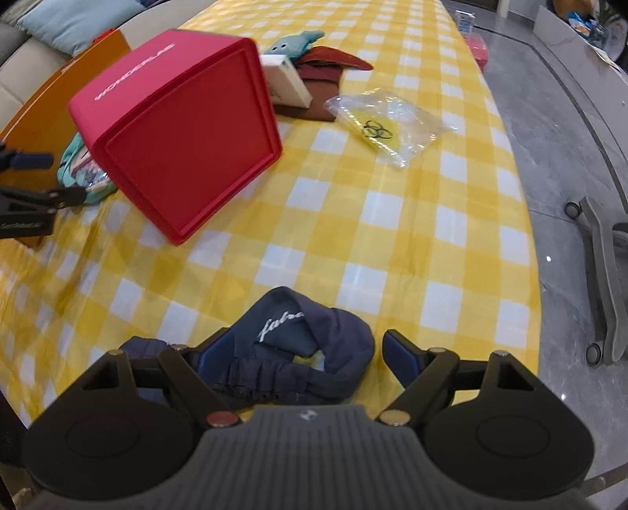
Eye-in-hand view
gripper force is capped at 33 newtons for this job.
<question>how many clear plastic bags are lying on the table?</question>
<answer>just one</answer>
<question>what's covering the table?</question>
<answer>a yellow and white checkered tablecloth is covering it.</answer>
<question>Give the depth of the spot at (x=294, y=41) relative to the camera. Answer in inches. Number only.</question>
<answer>11.2</answer>
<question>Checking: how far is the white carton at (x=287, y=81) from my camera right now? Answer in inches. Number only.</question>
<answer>8.5</answer>
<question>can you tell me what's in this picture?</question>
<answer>a robot's gripper is over a checkered tablecloth with a dark blue cap-like fabric item, a big red bin on its side, a clear plastic bag and a few other small things.</answer>
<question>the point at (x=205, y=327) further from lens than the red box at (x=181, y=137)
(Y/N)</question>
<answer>Y.</answer>
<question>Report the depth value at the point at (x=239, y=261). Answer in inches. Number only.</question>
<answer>8.1</answer>
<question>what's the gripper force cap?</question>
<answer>33 newtons</answer>
